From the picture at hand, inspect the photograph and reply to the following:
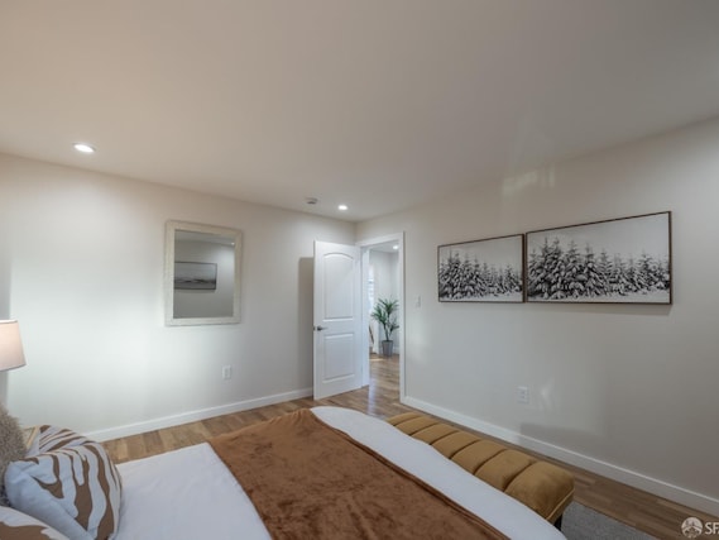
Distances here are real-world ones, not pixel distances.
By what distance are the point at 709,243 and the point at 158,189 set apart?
14.6ft

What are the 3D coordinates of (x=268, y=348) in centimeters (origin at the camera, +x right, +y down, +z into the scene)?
(-110, 95, 407)

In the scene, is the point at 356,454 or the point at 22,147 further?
the point at 22,147

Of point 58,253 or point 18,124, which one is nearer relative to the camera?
point 18,124

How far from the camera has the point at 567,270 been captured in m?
2.68

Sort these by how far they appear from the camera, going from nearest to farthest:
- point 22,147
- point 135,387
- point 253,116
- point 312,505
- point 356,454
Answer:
1. point 312,505
2. point 356,454
3. point 253,116
4. point 22,147
5. point 135,387

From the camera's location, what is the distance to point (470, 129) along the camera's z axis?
2.22 metres

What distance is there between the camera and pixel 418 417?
7.58 feet

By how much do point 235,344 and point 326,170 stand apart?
2227mm

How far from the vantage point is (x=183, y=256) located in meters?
3.50

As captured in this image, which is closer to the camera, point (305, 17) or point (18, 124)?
point (305, 17)

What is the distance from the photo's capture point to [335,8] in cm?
131

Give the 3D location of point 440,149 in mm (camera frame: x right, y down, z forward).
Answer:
(619, -916, 2536)

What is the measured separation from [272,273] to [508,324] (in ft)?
8.90

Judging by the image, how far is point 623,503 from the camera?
6.90 feet

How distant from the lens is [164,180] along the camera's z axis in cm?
326

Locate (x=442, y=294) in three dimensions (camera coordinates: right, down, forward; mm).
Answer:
(921, 262, 3662)

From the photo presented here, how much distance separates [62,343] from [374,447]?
2.85m

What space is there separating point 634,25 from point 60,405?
4.50 metres

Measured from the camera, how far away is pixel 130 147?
2528 millimetres

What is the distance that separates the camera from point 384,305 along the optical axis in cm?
720

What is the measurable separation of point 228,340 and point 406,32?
3.39 metres

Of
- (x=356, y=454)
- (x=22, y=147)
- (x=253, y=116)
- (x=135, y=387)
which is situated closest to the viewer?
(x=356, y=454)
